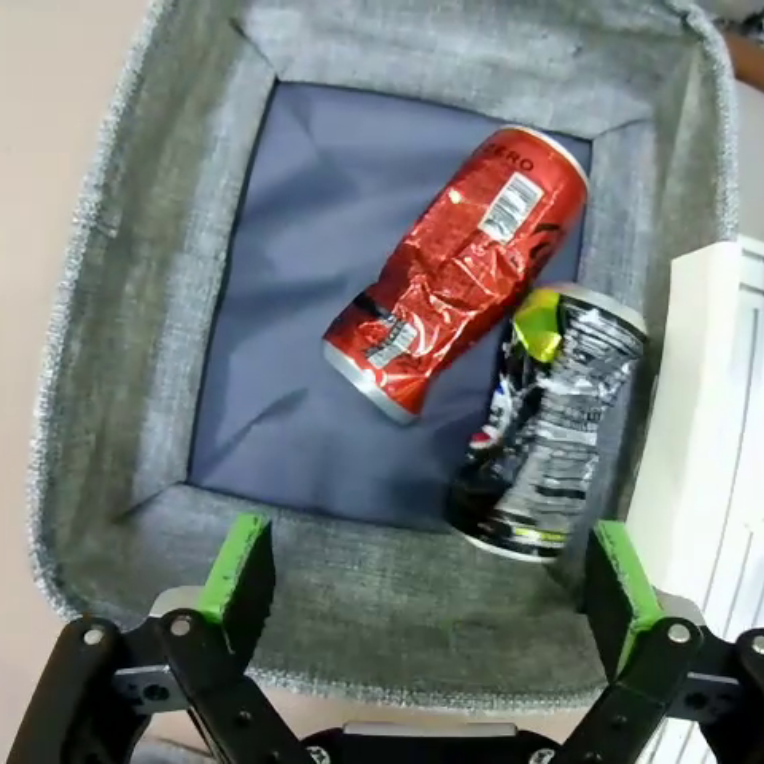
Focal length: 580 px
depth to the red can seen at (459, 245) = 22 cm
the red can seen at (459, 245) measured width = 5 cm
